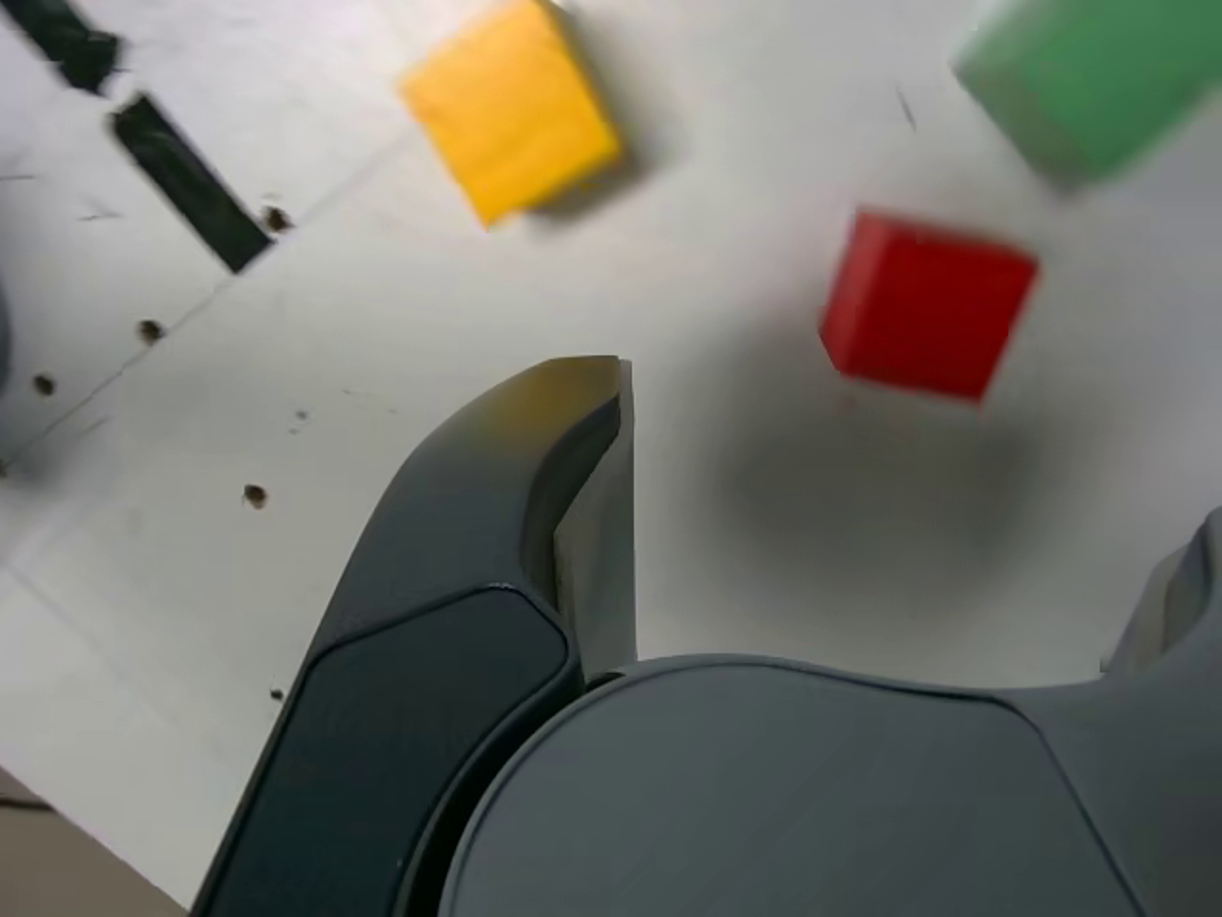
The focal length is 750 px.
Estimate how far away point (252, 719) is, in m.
0.330
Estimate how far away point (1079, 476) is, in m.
0.242
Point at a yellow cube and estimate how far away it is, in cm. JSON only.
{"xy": [503, 100], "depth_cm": 18.0}
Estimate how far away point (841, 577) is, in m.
0.268
